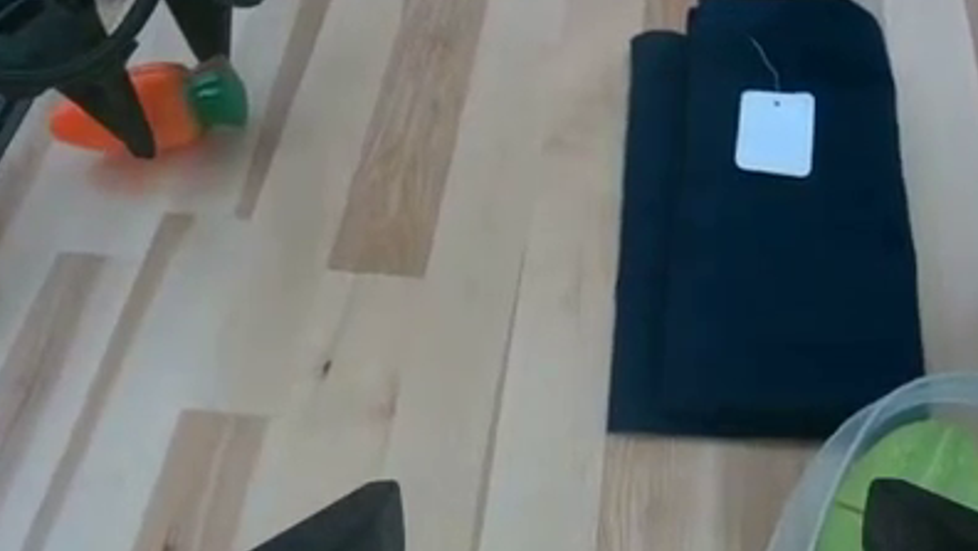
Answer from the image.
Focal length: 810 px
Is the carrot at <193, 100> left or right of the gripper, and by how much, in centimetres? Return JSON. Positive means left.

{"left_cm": 18.9}

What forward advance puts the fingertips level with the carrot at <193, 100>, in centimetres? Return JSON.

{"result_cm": 31.2}

